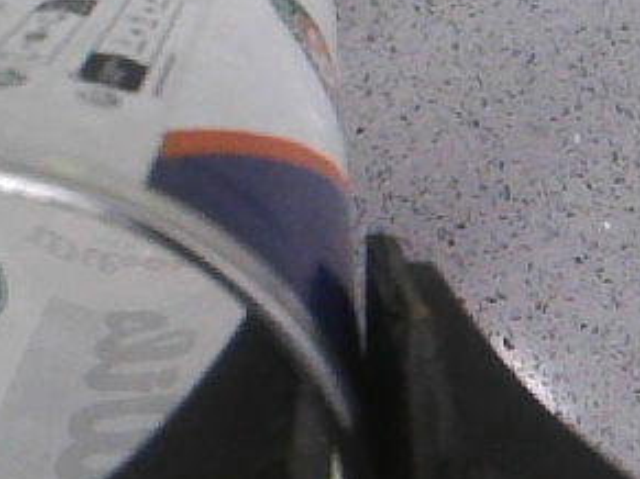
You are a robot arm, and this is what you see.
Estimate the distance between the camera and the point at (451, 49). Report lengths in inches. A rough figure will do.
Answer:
about 12 inches
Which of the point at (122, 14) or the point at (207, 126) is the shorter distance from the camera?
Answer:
the point at (207, 126)
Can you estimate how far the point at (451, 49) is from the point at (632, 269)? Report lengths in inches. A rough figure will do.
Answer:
about 3 inches
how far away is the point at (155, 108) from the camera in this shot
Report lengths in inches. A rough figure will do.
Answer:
about 4 inches
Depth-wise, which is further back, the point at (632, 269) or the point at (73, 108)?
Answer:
the point at (632, 269)
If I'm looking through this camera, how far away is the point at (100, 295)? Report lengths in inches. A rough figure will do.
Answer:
about 7 inches
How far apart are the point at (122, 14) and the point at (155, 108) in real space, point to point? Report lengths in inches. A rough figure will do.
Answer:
about 1 inch
